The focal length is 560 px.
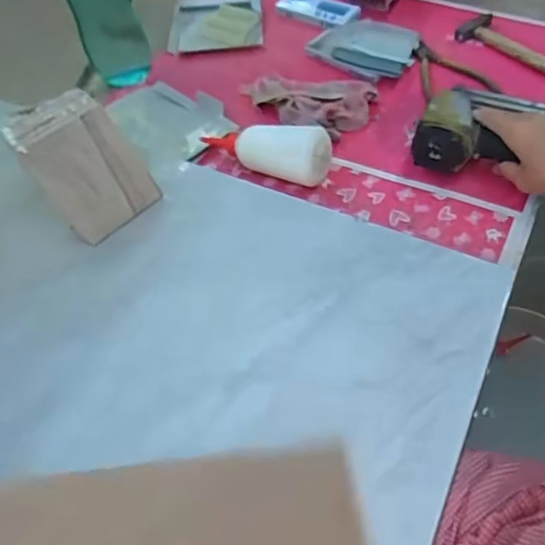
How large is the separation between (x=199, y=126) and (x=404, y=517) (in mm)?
509

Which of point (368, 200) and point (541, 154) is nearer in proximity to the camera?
point (541, 154)

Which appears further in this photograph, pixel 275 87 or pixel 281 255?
pixel 275 87

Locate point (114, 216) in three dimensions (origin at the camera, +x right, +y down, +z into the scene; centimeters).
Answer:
(-15.3, -5.8, 59.9)

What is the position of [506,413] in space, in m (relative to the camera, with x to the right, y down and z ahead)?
(0.348, 0.209, 0.809)

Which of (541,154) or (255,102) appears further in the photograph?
(255,102)

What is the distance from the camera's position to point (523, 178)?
0.529m

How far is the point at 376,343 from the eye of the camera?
1.628 ft

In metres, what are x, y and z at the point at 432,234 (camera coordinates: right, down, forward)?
(0.169, -0.040, 0.573)

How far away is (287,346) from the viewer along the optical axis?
0.503 metres

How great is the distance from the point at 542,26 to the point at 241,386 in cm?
72.9

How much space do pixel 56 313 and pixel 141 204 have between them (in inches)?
5.22

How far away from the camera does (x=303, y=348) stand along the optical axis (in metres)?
0.501

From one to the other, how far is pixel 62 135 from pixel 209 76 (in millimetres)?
276

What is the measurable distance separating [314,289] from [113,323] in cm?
18.3

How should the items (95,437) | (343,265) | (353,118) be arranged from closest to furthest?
(95,437), (343,265), (353,118)

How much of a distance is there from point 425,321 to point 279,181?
24.2 cm

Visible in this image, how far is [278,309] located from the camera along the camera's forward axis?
52.3 cm

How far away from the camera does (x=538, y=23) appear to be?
0.804 meters

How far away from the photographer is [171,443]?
47.6 centimetres

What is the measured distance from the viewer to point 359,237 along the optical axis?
0.568 metres

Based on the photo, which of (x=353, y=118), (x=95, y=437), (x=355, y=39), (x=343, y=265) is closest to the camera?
(x=95, y=437)

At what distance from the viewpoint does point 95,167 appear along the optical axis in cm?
58.4
